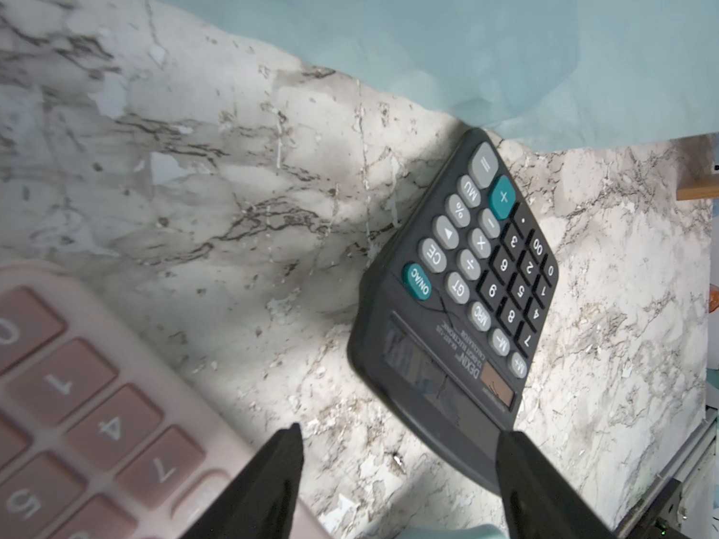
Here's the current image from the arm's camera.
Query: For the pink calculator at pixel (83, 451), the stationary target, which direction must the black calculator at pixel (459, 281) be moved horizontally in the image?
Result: left
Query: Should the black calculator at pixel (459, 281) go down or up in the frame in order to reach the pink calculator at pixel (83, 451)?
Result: down
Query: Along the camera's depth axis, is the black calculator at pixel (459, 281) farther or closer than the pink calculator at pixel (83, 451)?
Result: farther
